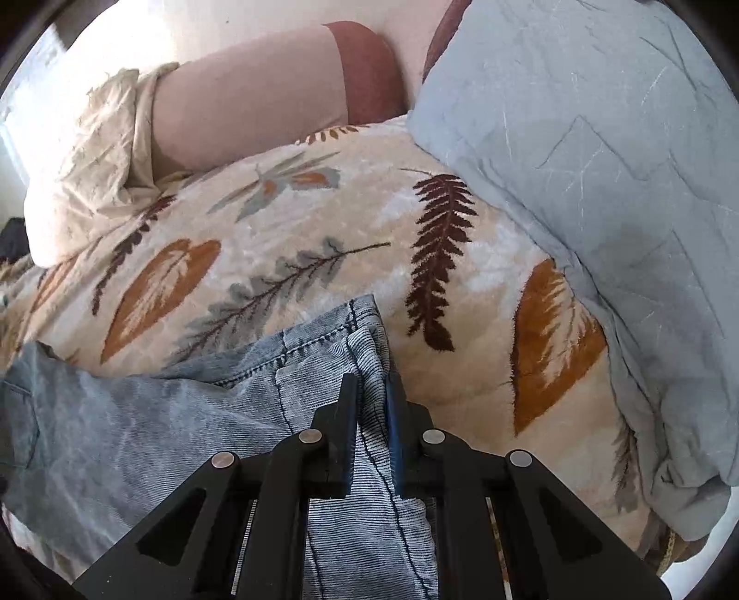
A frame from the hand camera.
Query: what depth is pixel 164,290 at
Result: 22.3 centimeters
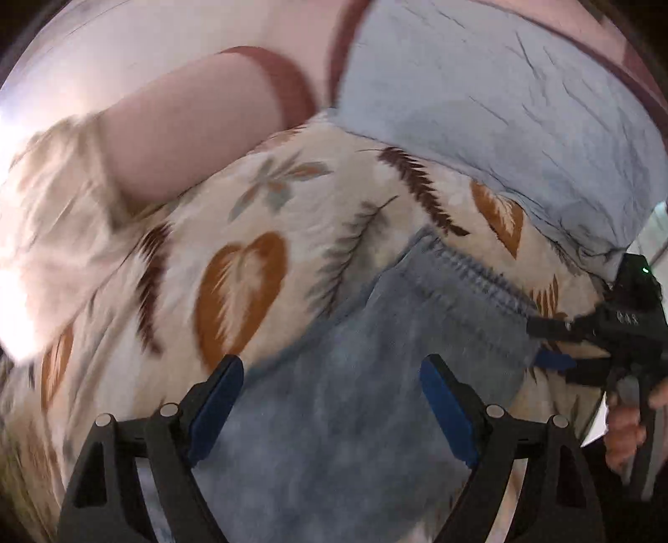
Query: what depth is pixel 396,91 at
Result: 34.5 centimeters
